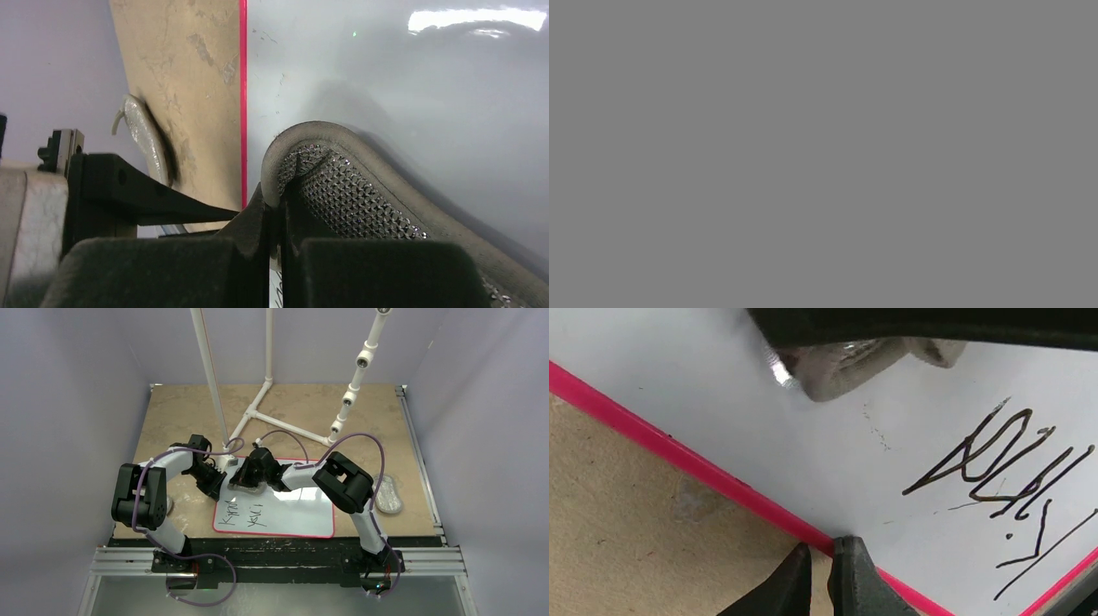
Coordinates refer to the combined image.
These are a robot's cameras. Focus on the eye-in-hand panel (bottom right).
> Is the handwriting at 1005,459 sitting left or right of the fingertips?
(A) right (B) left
(A)
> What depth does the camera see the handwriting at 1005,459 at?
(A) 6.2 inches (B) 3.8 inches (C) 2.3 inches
(A)
